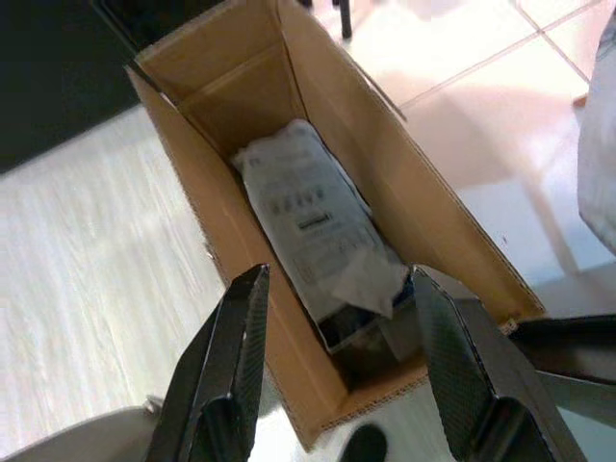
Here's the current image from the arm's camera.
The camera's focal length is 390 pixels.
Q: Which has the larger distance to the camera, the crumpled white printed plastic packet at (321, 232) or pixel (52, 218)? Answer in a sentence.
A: Between the crumpled white printed plastic packet at (321, 232) and pixel (52, 218), the object deeper in the scene is pixel (52, 218).
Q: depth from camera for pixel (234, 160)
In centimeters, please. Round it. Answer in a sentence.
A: Measured from the camera, pixel (234, 160) is 63 cm away.
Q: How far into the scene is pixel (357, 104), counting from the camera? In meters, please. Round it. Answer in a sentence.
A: Pixel (357, 104) appears at a camera distance of 0.38 m.
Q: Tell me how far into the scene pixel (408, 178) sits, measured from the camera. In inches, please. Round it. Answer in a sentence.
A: Pixel (408, 178) is at a depth of 14 in.
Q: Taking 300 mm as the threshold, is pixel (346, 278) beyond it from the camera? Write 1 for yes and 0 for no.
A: 1
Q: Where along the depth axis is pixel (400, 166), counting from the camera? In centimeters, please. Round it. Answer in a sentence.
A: Pixel (400, 166) has a depth from the camera of 35 cm.
